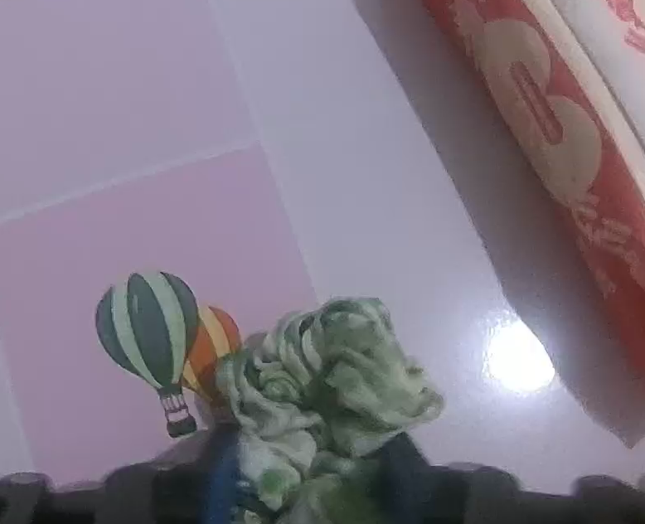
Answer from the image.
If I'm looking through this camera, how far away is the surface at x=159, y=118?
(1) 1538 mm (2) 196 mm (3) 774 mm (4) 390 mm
2
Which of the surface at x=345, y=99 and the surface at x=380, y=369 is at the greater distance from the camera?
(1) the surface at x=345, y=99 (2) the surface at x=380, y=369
1
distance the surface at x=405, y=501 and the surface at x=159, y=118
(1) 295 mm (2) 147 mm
2
